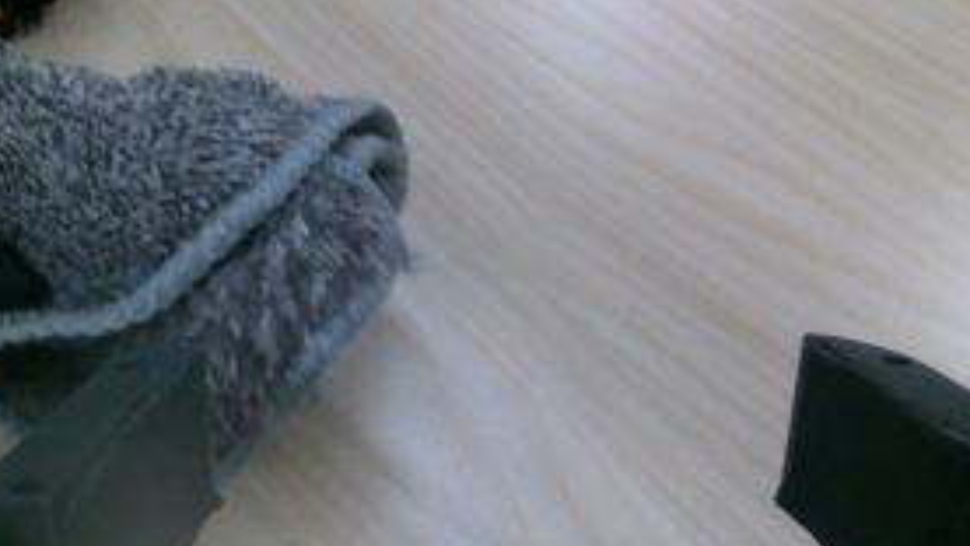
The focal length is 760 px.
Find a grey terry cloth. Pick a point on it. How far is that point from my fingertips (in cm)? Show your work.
Where the fingertips would meet: at (489, 376), depth ≈ 11.2 cm
Grey terry cloth: at (190, 190), depth ≈ 11.4 cm
Ahead = object depth - fingertip depth = 11.4 - 11.2 = 0.2 cm
Right of the fingertips ≈ -4.5 cm
Down from the fingertips ≈ -2.8 cm
Straight-line distance = sqrt(ahead^2 + right^2 + down^2) = sqrt(0.2^2 + (-4.5)^2 + (-2.8)^2) = 5.3 cm
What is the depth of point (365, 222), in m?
0.12
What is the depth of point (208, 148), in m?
0.11
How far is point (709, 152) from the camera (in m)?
0.23
